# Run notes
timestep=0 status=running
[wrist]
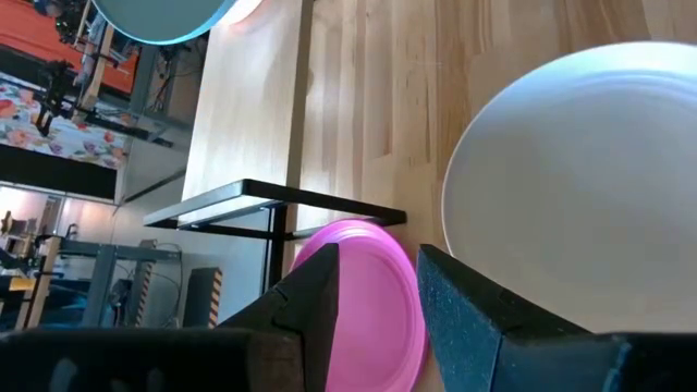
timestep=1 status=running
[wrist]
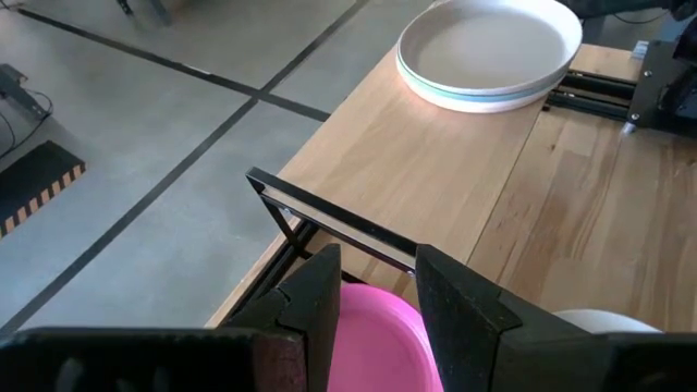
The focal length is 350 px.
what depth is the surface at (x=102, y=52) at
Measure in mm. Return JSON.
{"estimate_mm": 2768}
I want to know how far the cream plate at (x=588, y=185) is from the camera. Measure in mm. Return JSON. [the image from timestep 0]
{"estimate_mm": 246}
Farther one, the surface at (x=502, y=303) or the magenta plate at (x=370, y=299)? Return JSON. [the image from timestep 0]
{"estimate": "magenta plate at (x=370, y=299)"}
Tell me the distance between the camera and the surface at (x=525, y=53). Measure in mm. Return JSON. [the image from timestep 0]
{"estimate_mm": 303}
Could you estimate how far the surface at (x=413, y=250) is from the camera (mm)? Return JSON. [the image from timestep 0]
{"estimate_mm": 338}
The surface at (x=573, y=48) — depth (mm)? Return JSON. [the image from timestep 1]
{"estimate_mm": 362}
